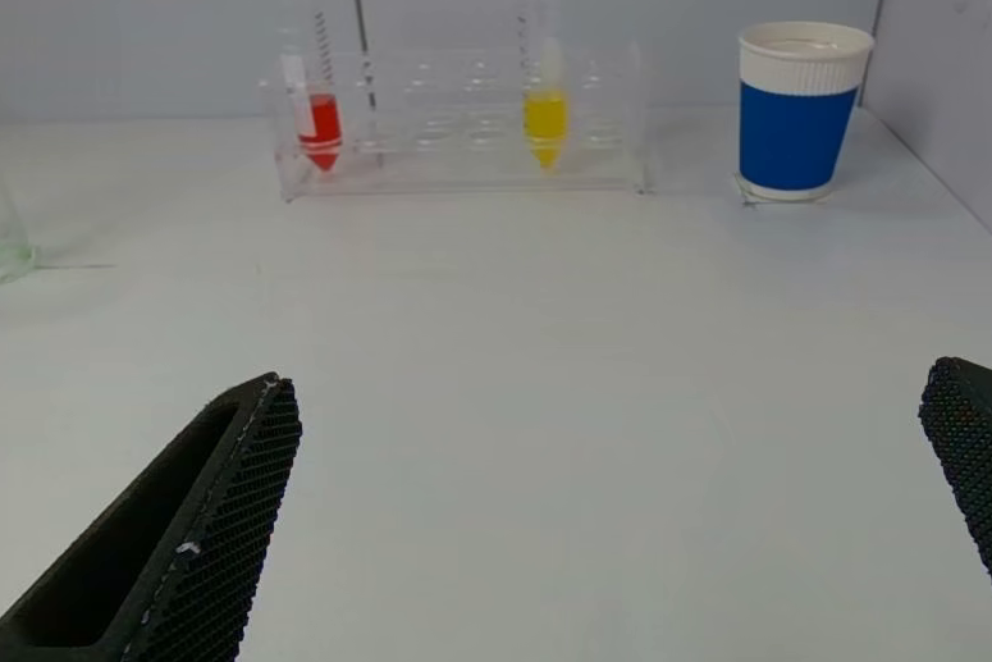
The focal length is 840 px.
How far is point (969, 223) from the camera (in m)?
0.498
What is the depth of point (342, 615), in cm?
27.5
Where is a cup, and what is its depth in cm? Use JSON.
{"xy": [804, 59], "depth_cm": 46.2}
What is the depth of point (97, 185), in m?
0.577
